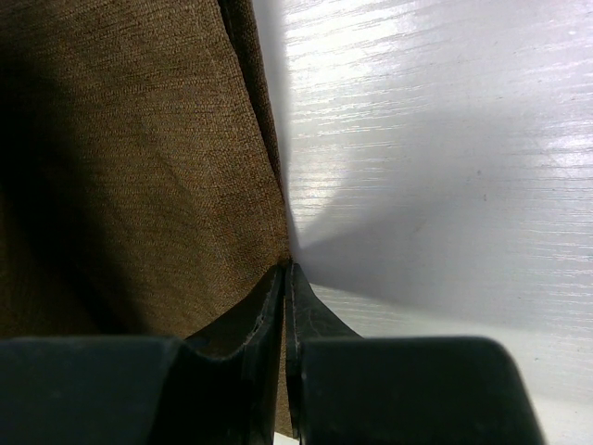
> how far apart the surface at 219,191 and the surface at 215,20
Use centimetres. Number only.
5.7
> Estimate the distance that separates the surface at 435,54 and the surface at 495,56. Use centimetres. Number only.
1.4
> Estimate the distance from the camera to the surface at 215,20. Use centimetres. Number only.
10.9
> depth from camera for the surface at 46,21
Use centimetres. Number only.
13.2
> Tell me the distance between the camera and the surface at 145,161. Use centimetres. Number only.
14.8
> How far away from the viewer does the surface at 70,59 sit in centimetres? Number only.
13.6
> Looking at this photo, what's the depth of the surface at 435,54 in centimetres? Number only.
9.5
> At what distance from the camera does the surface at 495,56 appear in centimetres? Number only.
9.0
